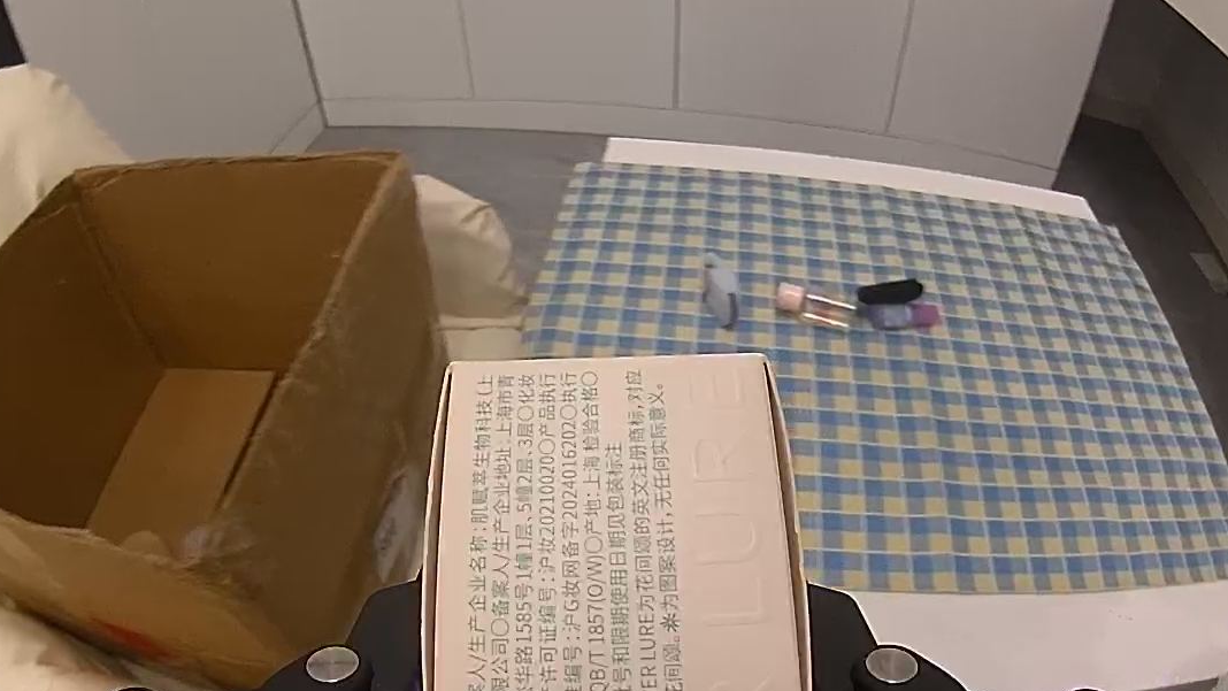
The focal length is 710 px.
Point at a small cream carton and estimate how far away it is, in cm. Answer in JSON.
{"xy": [616, 562], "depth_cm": 7.7}
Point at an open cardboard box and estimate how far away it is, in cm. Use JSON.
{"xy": [150, 404], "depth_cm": 53.7}
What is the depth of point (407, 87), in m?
1.572
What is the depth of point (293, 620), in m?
0.280
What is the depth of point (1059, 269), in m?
0.580
